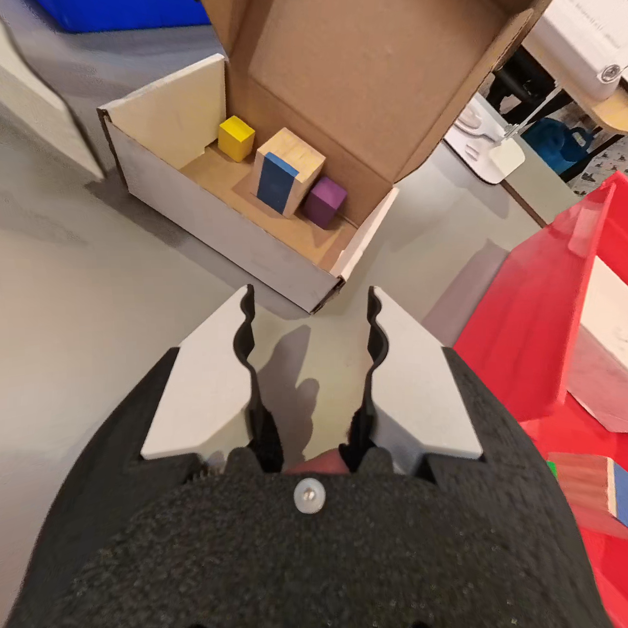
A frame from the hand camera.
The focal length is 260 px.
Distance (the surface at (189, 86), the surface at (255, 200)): 0.077 m
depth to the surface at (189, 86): 0.169 m
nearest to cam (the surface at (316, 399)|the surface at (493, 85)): the surface at (316, 399)
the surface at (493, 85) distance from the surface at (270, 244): 2.365 m
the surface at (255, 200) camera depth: 0.215 m
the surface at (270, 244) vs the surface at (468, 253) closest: the surface at (270, 244)
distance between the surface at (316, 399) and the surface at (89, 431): 0.122 m
